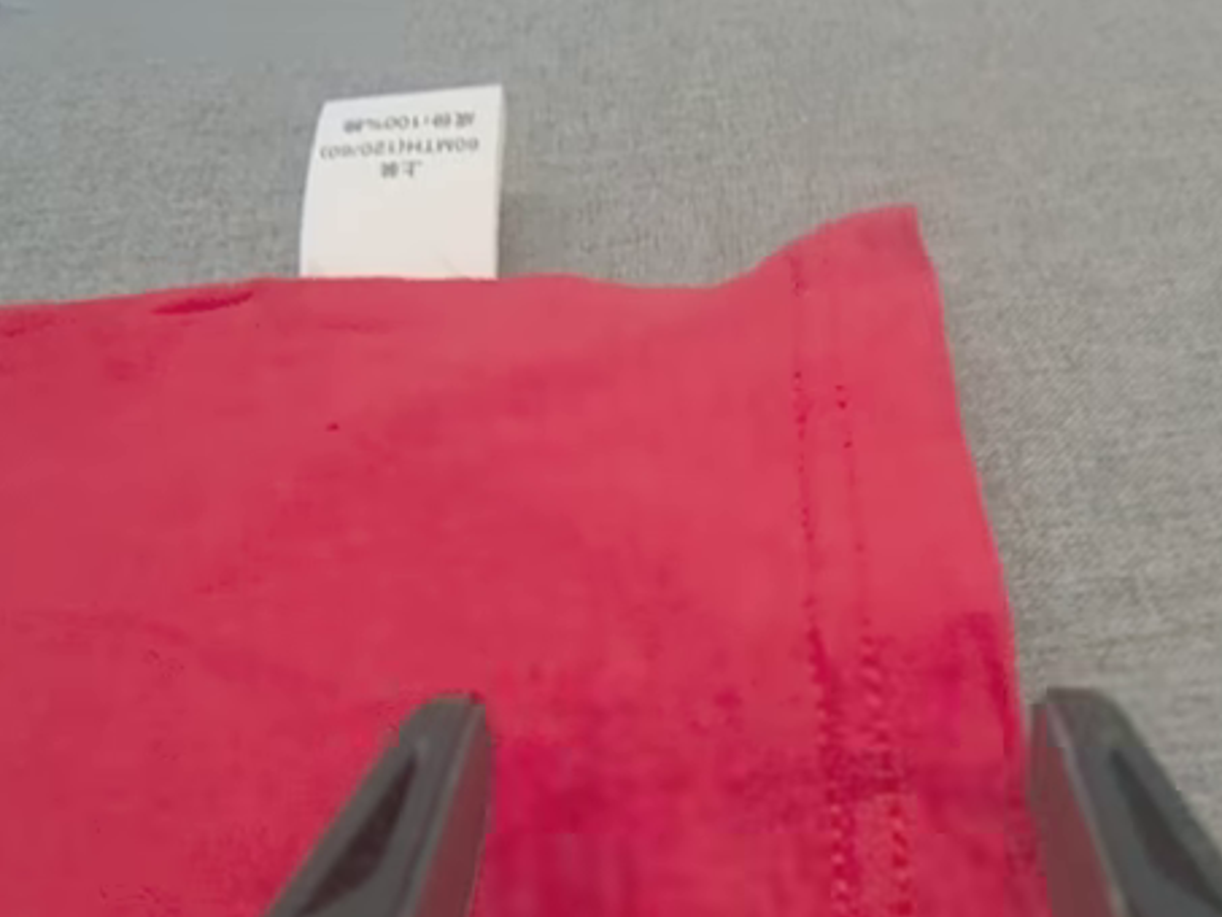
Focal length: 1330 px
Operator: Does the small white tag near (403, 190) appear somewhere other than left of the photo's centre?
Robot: no
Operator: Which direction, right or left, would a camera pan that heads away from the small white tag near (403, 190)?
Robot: right
